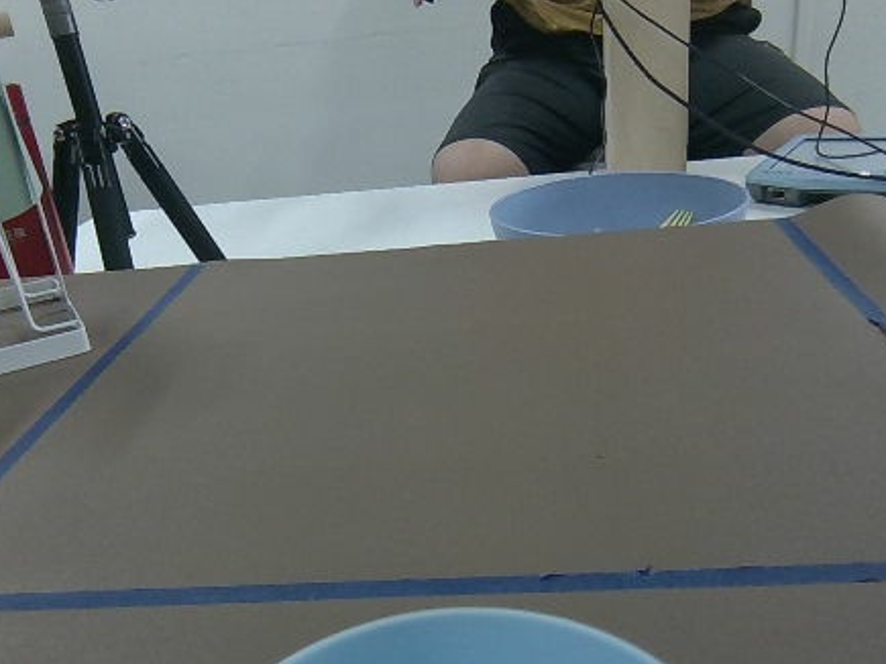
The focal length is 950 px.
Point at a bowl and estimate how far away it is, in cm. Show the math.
Position in the image: (603, 200)
Opposite edges: (490, 211), (746, 192)
Span in the image = √((746 − 490)² + (211 − 192)²) = 257 px
True span ≈ 19.8 cm
Depth = focal length × true span / span in the image = 950 × 19.8 / 257 = 73.2 cm
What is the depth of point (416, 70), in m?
2.391
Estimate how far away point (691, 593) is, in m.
0.292
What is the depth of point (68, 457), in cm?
42.2
